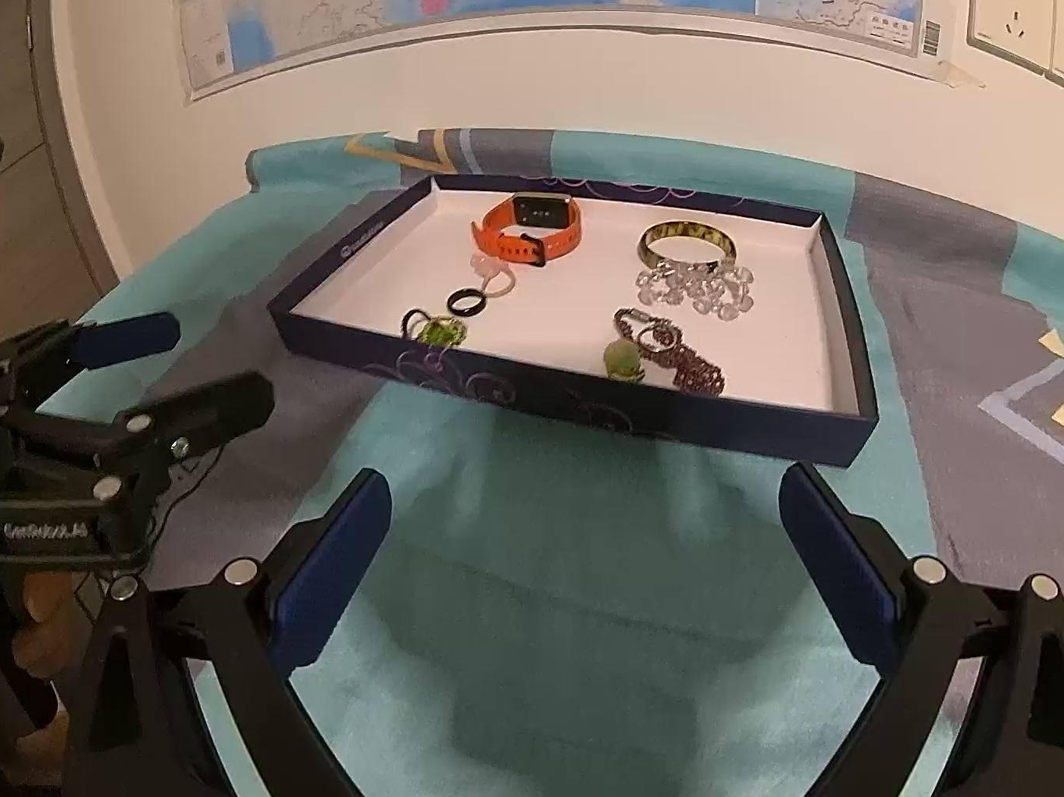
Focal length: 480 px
more distant: the shallow dark blue box or the orange smartwatch - the orange smartwatch
the orange smartwatch grasp width - 7.0 cm
dist the orange smartwatch at [525, 208] to the shallow dark blue box at [803, 434] - 23.9 cm
